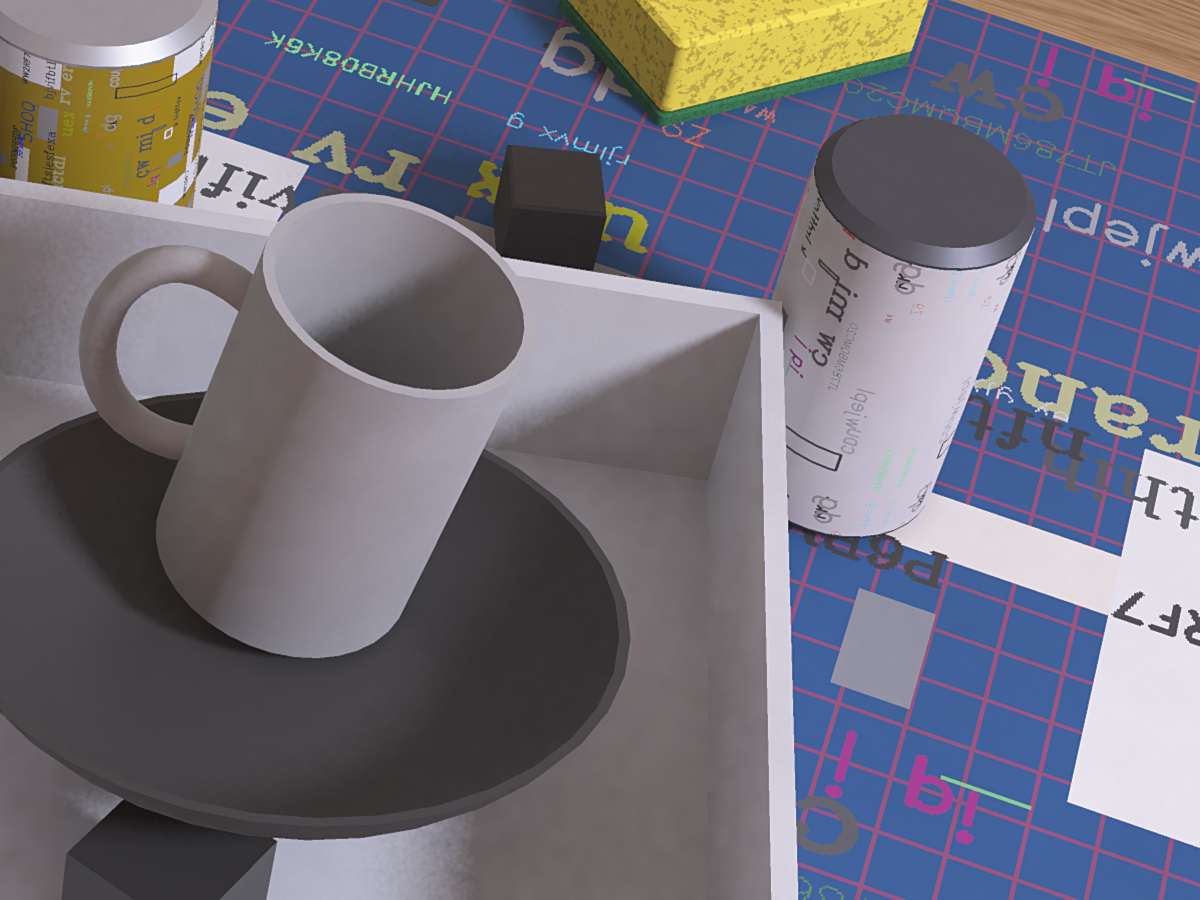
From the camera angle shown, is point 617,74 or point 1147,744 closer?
point 1147,744

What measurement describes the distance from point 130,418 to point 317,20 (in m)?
0.30

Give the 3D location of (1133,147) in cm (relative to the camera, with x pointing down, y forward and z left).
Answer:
(-11.0, 110.5, -19.5)

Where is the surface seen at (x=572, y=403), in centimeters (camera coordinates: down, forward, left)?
(-1.4, 91.7, 0.8)

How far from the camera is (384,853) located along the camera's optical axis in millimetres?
817

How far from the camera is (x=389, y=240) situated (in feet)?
2.61

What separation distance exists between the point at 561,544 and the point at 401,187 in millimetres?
219

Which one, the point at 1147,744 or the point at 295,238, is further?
the point at 1147,744

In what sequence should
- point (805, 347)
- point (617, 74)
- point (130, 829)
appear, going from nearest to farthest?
point (130, 829)
point (805, 347)
point (617, 74)

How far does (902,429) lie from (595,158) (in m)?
0.16

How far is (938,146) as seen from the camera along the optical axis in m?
0.88

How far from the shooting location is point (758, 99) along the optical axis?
1.08 meters

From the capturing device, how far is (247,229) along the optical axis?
87.2 cm

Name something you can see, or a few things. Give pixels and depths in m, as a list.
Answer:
- bowl (281,725): 0.792 m
- can (891,313): 0.865 m

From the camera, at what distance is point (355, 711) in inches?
31.57

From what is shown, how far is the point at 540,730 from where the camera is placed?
78.6 centimetres

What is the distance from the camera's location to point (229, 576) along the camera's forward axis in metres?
0.79

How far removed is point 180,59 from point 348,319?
0.370ft
